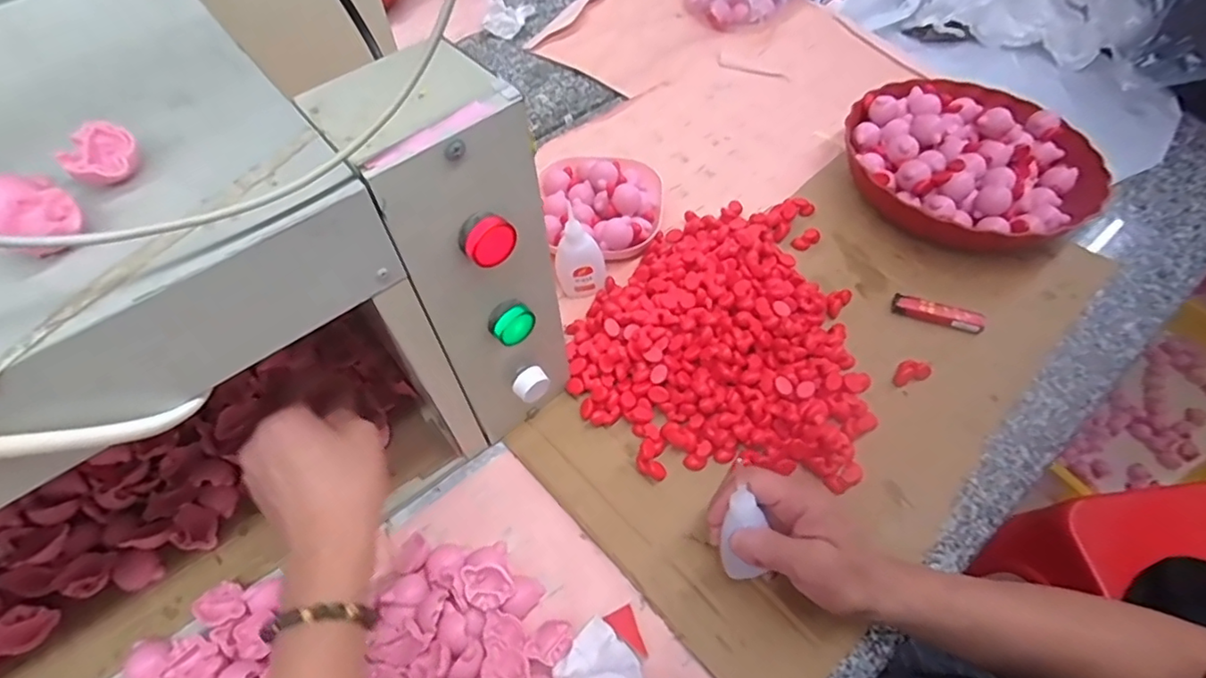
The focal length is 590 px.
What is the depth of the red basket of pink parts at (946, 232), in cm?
59.3
